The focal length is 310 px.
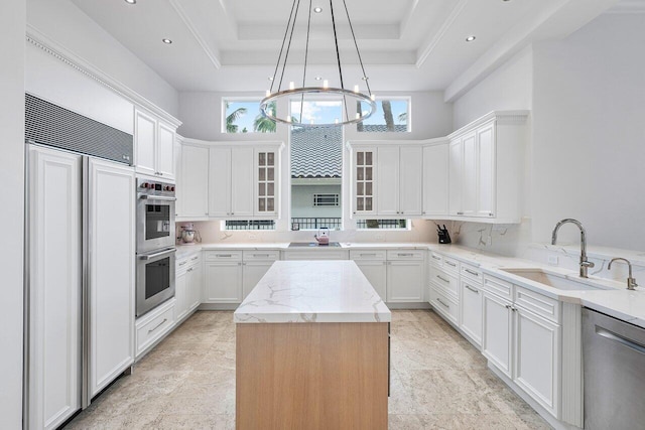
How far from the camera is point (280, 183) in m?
4.70

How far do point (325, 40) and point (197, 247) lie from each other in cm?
312

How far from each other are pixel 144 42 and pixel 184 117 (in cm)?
158

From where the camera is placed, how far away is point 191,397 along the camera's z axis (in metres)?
2.36

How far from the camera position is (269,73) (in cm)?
415

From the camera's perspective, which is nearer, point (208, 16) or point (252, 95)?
point (208, 16)

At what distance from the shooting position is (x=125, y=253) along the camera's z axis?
2471 mm

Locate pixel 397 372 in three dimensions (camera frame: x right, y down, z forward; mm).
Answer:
(665, 1393, 2723)

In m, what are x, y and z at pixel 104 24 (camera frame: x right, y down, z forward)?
(-2.12, -1.85, 2.99)

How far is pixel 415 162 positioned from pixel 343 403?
12.4 ft

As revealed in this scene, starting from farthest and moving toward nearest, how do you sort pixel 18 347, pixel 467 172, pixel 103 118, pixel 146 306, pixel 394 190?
1. pixel 394 190
2. pixel 467 172
3. pixel 146 306
4. pixel 103 118
5. pixel 18 347

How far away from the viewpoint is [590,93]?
3.07m

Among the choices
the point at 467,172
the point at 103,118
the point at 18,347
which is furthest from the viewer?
the point at 467,172

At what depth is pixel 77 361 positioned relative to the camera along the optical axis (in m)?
2.00

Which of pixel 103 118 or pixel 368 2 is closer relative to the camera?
pixel 103 118

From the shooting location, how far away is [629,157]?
3.07m

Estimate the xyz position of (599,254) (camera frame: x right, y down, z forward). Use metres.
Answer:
(2.06, 0.29, 2.29)

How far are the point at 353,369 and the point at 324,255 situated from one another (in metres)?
2.87

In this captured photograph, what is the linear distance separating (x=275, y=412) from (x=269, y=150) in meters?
3.67

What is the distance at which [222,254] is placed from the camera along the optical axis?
4.26 meters

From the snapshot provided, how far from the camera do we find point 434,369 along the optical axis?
277 cm

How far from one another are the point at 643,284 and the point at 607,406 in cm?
89
